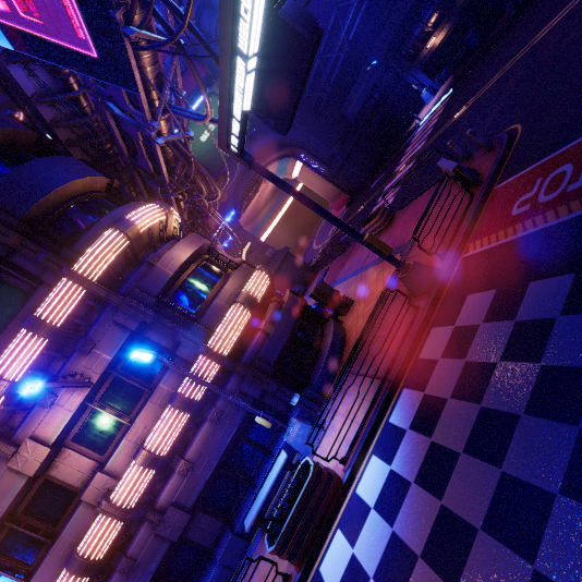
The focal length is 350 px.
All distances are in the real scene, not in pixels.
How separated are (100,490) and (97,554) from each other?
163 cm

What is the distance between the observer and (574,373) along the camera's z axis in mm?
4815

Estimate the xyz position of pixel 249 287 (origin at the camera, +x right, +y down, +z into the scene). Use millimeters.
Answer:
(-1495, -107, 12994)

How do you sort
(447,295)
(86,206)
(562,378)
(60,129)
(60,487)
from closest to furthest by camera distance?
(562,378)
(447,295)
(60,487)
(86,206)
(60,129)

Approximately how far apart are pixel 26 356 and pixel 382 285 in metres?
12.2

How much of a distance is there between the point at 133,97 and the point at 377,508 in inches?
597

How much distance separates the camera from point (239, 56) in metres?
6.65

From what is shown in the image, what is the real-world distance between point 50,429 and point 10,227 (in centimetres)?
640

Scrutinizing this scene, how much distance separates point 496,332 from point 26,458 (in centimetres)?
1322

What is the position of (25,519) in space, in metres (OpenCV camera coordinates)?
(-8.06, 7.01, 10.95)

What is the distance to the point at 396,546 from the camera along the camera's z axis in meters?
6.01

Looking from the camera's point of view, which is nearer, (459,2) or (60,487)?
(60,487)

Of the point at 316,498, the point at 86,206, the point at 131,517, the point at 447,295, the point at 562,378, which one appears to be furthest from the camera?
the point at 86,206

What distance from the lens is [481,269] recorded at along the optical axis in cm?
864

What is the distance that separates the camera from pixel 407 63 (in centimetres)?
2997

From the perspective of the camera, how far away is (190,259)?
535 inches

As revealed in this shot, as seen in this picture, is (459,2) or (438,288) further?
(459,2)

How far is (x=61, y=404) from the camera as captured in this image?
440 inches

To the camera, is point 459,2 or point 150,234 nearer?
point 150,234

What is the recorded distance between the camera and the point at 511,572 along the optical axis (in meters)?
4.08

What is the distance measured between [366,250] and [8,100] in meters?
47.1

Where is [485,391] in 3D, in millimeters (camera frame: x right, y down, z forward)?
(3631, 1884, 6177)

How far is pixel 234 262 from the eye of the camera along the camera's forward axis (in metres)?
15.6
